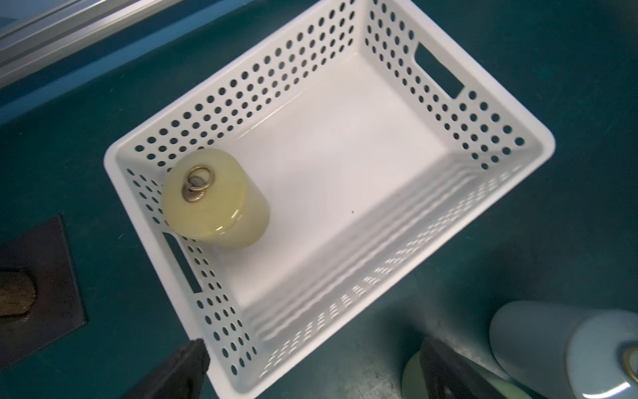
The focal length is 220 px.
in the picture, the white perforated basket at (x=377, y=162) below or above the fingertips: Above.
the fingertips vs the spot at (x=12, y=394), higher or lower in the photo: Higher.
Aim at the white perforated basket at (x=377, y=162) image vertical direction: Up.
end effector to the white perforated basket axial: 8 inches.
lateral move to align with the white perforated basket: Right: 3 inches.
